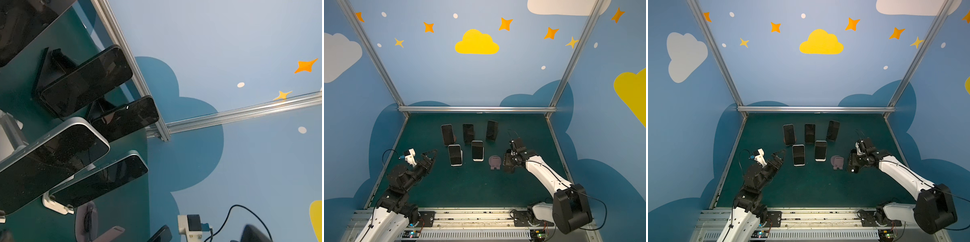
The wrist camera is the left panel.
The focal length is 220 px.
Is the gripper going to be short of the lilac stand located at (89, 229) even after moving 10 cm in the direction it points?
yes

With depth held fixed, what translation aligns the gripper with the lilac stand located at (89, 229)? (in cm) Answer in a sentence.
Translate 7.2 cm to the left and 30.3 cm down.

